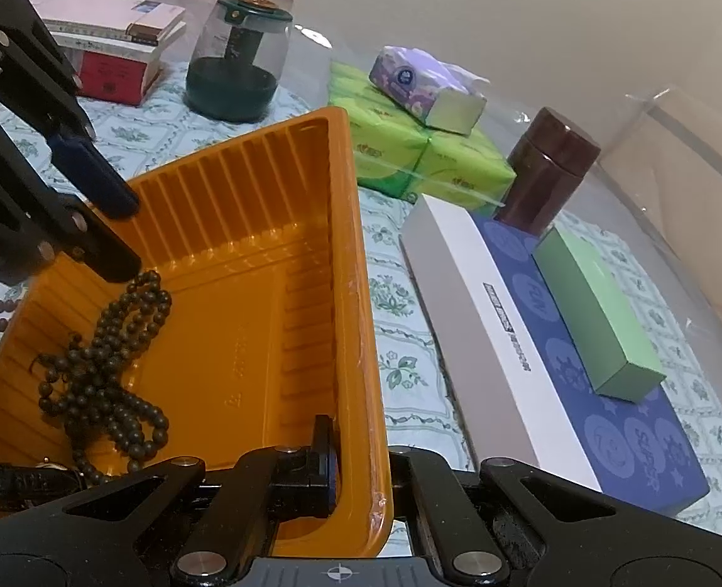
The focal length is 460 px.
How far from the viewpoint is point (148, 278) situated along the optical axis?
288mm

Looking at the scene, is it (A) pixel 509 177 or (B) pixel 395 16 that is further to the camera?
(B) pixel 395 16

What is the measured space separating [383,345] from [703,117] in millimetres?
1469

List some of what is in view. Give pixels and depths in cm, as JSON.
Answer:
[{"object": "orange tray", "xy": [240, 271], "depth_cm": 27.9}, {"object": "dark beads", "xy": [114, 378], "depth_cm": 23.3}]

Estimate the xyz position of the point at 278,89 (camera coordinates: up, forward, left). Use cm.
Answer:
(32.9, 69.9, 13.0)

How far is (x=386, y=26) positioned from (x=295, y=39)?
341mm

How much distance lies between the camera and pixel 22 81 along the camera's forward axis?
0.125 meters

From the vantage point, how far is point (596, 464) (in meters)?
0.297

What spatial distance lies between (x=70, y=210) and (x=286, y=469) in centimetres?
11.7

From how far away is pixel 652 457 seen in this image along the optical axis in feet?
1.101

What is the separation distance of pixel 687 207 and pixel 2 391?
1.524 m

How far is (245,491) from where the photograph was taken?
75 millimetres

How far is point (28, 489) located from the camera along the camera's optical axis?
134 millimetres

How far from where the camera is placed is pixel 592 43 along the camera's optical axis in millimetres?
1243

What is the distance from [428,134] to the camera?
543 millimetres

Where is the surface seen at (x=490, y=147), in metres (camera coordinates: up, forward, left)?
(0.205, 0.620, -0.182)

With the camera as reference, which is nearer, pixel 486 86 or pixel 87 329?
pixel 87 329
